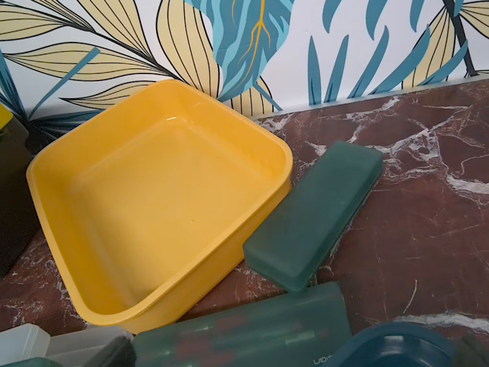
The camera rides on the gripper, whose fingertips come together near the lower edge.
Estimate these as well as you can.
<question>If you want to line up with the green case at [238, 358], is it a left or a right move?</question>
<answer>left</answer>
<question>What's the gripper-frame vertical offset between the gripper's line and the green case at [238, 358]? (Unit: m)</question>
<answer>down 0.169 m</answer>
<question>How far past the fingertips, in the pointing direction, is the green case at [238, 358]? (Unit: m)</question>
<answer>about 0.114 m</answer>
